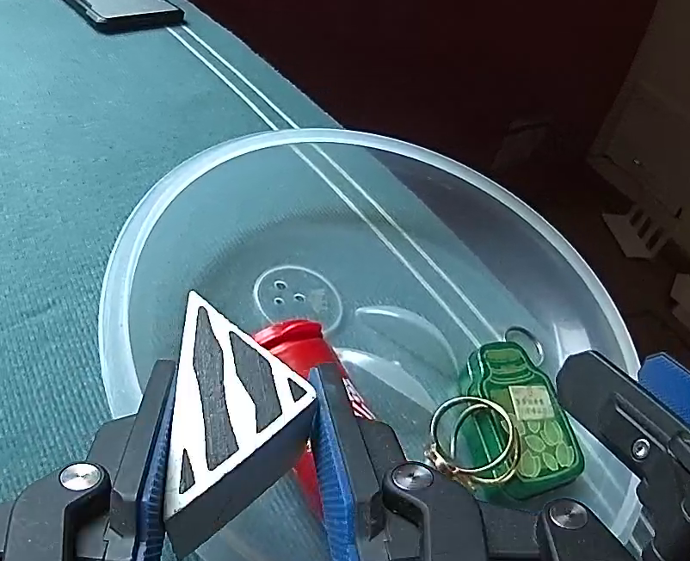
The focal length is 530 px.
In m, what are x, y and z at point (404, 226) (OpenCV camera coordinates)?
(0.032, -0.028, 0.277)

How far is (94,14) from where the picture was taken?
0.323 m

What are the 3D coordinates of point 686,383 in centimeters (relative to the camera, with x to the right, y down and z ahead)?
(13.5, 4.2, 17.3)

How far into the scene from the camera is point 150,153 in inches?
9.89

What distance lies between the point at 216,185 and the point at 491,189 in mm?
144

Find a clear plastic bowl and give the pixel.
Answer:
[412, 162]

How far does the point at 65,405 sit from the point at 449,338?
0.526 ft

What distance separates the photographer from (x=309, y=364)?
167 mm

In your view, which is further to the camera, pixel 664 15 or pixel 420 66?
pixel 664 15

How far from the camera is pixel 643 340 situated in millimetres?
1364

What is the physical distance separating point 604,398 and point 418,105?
0.731 metres

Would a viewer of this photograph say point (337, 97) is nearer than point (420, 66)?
Yes

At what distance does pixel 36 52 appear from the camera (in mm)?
283

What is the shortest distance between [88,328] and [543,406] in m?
0.178

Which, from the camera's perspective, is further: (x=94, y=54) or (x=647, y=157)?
(x=647, y=157)

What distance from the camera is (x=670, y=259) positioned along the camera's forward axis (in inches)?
67.30

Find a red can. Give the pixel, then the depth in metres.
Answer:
(297,343), 0.171 metres

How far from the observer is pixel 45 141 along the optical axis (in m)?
0.231

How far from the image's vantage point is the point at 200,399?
3.95 inches

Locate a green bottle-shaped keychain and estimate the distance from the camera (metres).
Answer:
(530, 421), 0.192 metres
